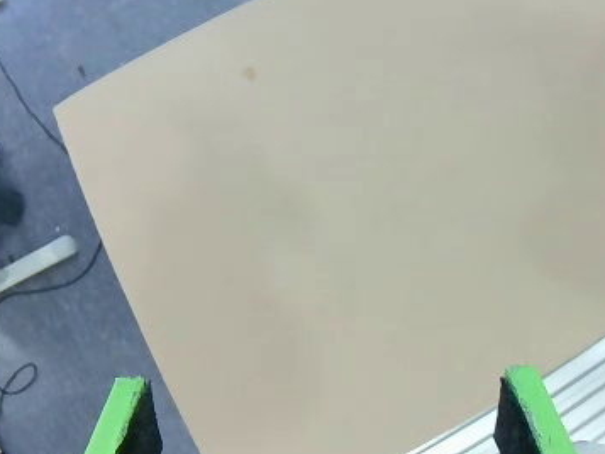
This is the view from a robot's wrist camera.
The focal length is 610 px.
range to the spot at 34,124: 179.4cm
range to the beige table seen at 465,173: 71.5cm
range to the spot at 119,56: 181.3cm
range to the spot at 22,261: 164.6cm
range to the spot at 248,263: 71.4cm
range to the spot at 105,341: 162.4cm
